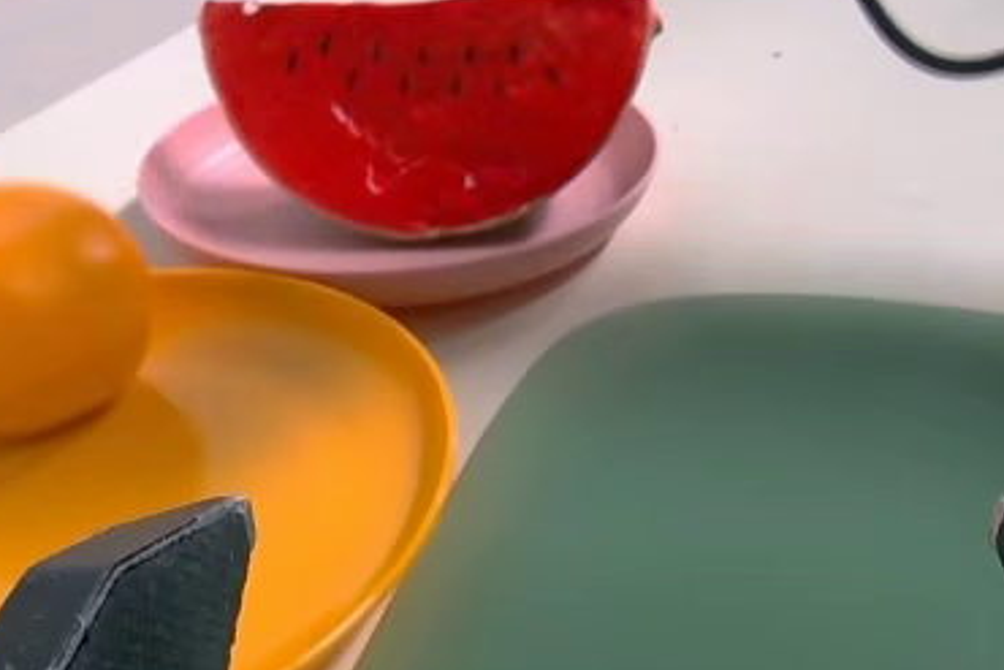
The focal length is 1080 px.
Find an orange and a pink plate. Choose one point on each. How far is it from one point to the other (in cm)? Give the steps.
Orange: pixel (4, 302), depth ≈ 27.0 cm
Pink plate: pixel (310, 237), depth ≈ 38.5 cm
Difference across the image ≈ 6.7 cm
Depth difference = 38.5 − 27.0 = 11.5 cm
Distance = √(difference across the image² + depth difference²) = √(6.7² + 11.5²) = 13.3 cm
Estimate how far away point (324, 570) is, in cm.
24.9
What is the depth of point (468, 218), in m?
0.37
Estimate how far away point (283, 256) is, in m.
0.37
